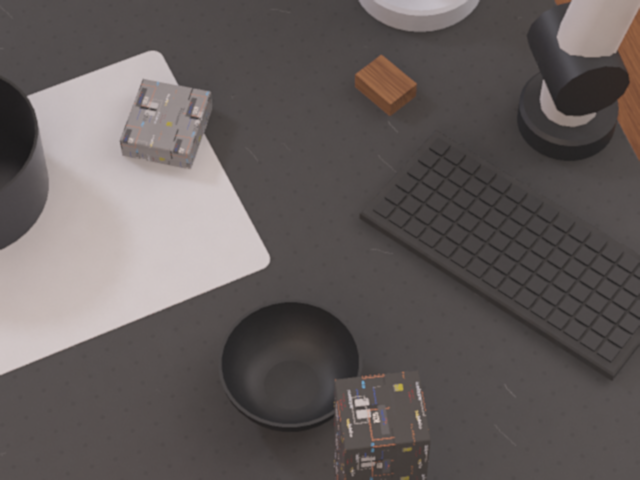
Relative to the camera, the box at (166, 124) sits at a depth of 1.8 metres.
The distance between the lens and the block at (385, 85) is 1.8 metres.
The segment joining the block at (385, 85) and the spot at pixel (399, 237) has a length of 0.2 metres.
The spot at pixel (169, 200) sits 1.8 metres from the camera.
The actual distance between the spot at pixel (289, 336) and the box at (166, 124) is close to 0.3 metres.
The direct distance between the spot at pixel (169, 200) and the spot at pixel (484, 163) works out to 0.3 metres.
The z-distance from the camera to the spot at pixel (399, 237) is 1.8 metres.
